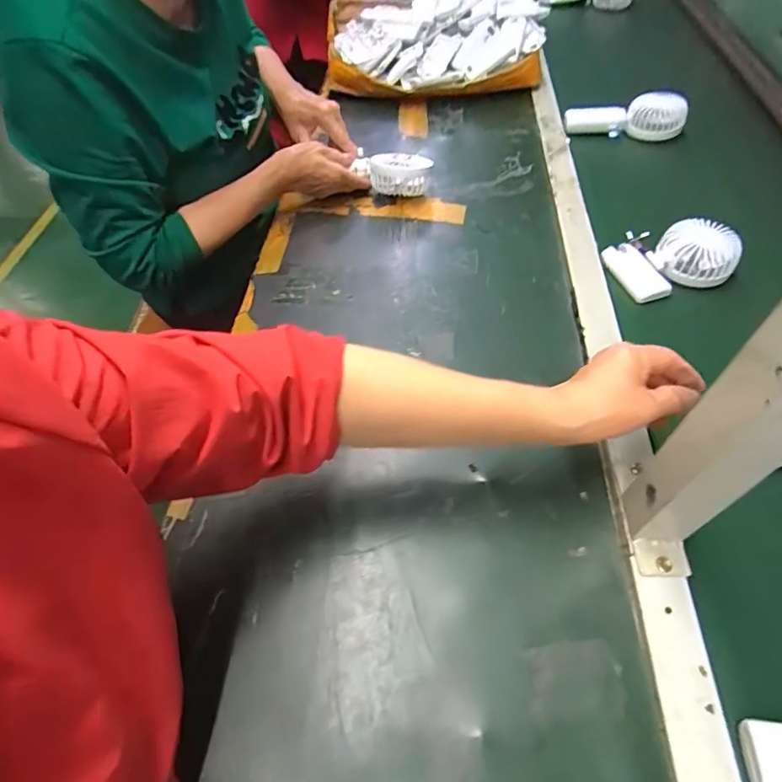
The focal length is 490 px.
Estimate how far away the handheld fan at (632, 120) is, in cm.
79.9
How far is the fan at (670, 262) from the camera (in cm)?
59.3
